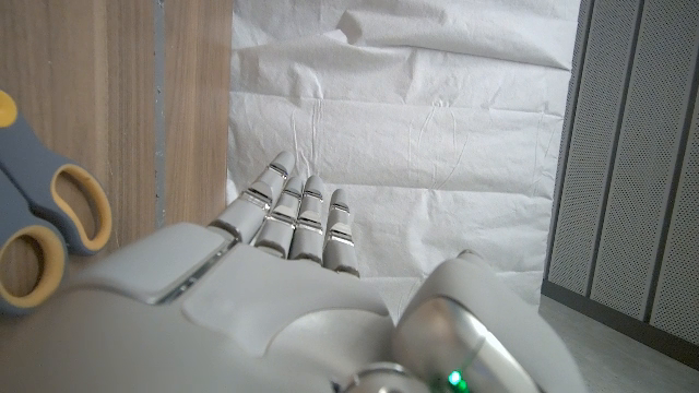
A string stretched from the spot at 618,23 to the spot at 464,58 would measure 115.5 cm.
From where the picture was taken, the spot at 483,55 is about 60.0 cm away.
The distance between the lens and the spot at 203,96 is 38.5 cm.
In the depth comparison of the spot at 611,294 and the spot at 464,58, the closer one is the spot at 464,58.
